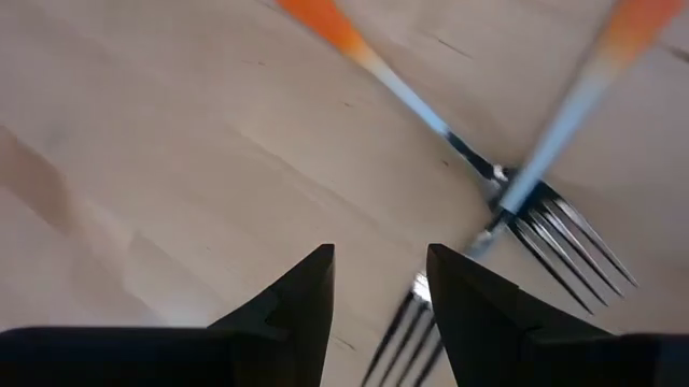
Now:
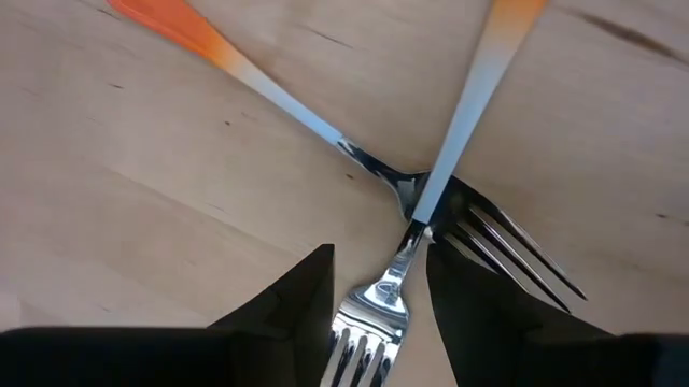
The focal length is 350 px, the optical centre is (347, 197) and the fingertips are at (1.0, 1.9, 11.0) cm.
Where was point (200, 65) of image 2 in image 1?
[334, 54]
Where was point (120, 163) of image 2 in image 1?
[248, 128]
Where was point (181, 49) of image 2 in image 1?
[320, 40]
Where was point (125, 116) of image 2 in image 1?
[262, 89]
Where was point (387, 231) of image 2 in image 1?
[469, 216]
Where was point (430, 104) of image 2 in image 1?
[528, 111]
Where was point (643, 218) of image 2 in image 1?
out of view
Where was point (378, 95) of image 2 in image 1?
[484, 98]
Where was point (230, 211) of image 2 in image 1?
[333, 179]
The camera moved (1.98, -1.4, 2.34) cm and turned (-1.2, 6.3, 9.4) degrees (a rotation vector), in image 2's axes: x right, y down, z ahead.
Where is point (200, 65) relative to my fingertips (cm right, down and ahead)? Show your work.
Same point in image 1: (334, 54)
Lens distortion: small
Without the rotation = (334, 54) rotated by (1.2, -6.3, -9.4) degrees = (271, 51)
Disparity in x = 271 − 200 = 71 px
Pixels from centre = 271 − 347 = -76 px
Depth = (focal length × move right − pixels from centre × move ahead) ÷ disparity = (350 × 1.98 − (-76) × 2.34) ÷ 71 = (693 − (-177.84)) ÷ 71 = 870.84 ÷ 71 = 12.3 cm
Right of the camera = (x − centre x) × depth ÷ focal length = (200 − 347) × 12.3 ÷ 350 = -5.2 cm
Down from the camera = (y − centre y) × depth ÷ focal length = (65 − 197) × 12.3 ÷ 350 = -4.6 cm
Offset = (right, down, depth) − fingertips = (-5.2, -4.6, 12.3) − (1.0, 1.9, 11.0) = (-6.2, -6.5, 1.3) cm
Between the fingers? no
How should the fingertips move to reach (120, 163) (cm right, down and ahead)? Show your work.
Same point in image 1: (248, 128)
Lens distortion: small
Without the rotation = (248, 128) rotated by (1.2, -6.3, -9.4) degrees = (193, 139)
Disparity in x = 193 − 120 = 73 px
Pixels from centre = 193 − 347 = -154 px
Depth = (focal length × move right − pixels from centre × move ahead) ÷ disparity = (350 × 1.98 − (-154) × 2.34) ÷ 73 = (693 − (-360.36)) ÷ 73 = 1053.36 ÷ 73 = 14.4 cm
Right of the camera ≈ -9.5 cm
Down from the camera ≈ -1.4 cm
Offset = (right, down, depth) − fingertips = (-9.5, -1.4, 14.4) − (1.0, 1.9, 11.0) = (-10.5, -3.3, 3.4) cm
Between the fingers? no
